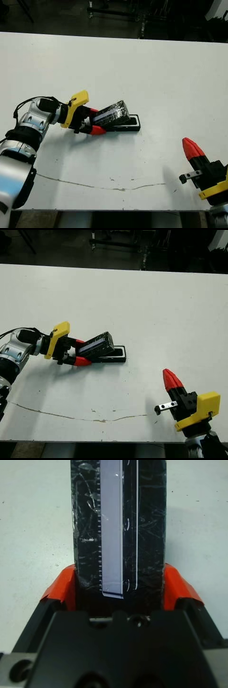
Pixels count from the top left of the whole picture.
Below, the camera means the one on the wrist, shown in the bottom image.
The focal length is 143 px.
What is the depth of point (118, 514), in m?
0.092
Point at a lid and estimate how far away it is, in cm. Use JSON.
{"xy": [119, 517], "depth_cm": 9.2}
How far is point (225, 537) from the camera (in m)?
0.151
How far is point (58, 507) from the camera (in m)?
0.168
